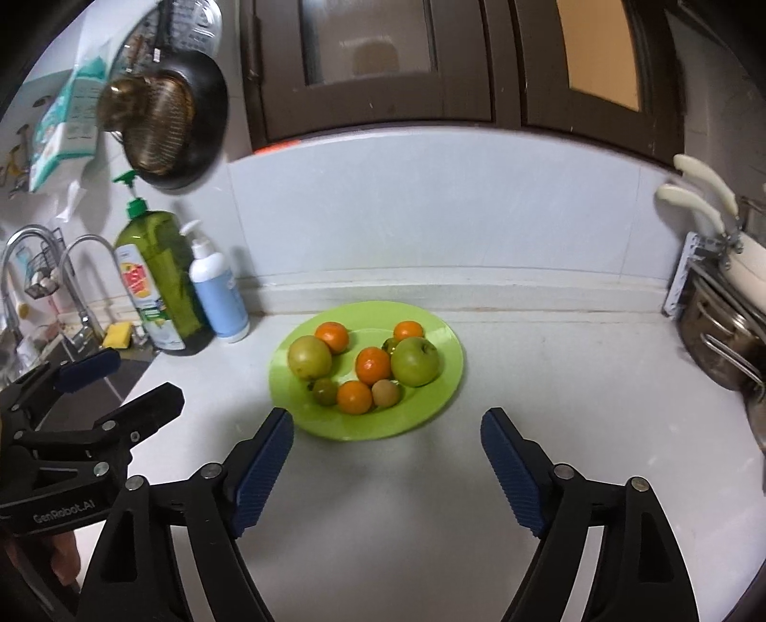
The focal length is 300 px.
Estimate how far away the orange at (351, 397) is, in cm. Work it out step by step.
Real size ≈ 3.4 cm
Edge pixels: (336, 397), (372, 397)
Apparent size = 372 − 336 = 36 px
Distance = focal length × real size / apparent size = 300 × 3.4 / 36 = 28.3 cm
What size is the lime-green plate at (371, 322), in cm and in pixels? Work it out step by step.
Real size ≈ 21.3 cm
Edge pixels: (269, 376), (463, 364)
Apparent size = √((463 − 269)² + (376 − 364)²) = 194 px
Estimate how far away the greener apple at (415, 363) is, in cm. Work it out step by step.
Real size ≈ 4.9 cm
Edge pixels: (415, 337), (415, 386)
Apparent size = 386 − 337 = 49 px
Distance = focal length × real size / apparent size = 300 × 4.9 / 49 = 30.0 cm
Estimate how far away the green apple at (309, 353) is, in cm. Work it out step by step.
Real size ≈ 4.8 cm
Edge pixels: (307, 335), (312, 380)
Apparent size = √((312 − 307)² + (380 − 335)²) = 45 px
Distance = focal length × real size / apparent size = 300 × 4.8 / 45 = 32.0 cm
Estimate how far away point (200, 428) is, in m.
0.275
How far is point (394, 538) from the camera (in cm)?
18.4
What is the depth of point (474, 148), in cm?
29.4
